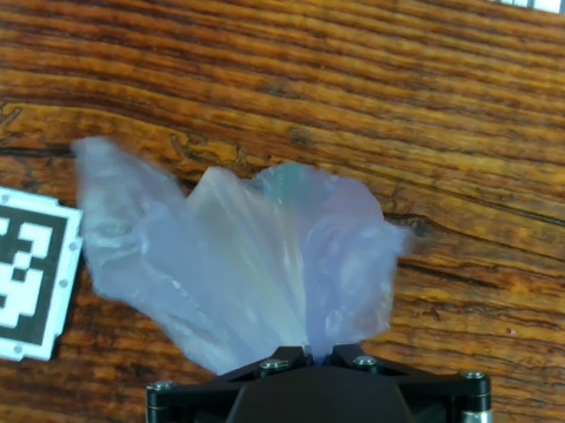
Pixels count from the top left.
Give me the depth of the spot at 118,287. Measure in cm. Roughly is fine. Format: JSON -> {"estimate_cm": 61}
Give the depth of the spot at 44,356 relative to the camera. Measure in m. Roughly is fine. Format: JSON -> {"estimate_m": 0.63}
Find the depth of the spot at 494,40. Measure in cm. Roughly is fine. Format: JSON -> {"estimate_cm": 63}
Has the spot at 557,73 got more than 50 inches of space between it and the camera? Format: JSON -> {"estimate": false}
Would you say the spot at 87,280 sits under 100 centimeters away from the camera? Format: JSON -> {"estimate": true}
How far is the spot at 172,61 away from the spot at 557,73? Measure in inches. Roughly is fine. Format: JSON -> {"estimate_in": 18}
